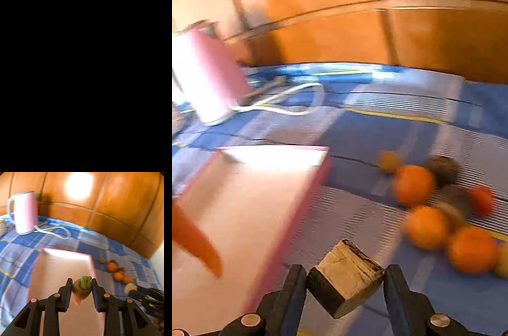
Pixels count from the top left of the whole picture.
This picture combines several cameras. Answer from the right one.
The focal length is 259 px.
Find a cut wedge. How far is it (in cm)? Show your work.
Location: (346, 283)
Edges: (319, 304), (367, 256)
Size in the image = sqrt((367 - 319)**2 + (304 - 256)**2) = 68 px
Real size ~ 3.1 cm
Distance = focal length * real size / size in the image = 259 * 3.1 / 68 = 11.8 cm
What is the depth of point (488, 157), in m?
0.27
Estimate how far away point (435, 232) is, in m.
0.20
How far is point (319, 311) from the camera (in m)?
0.20
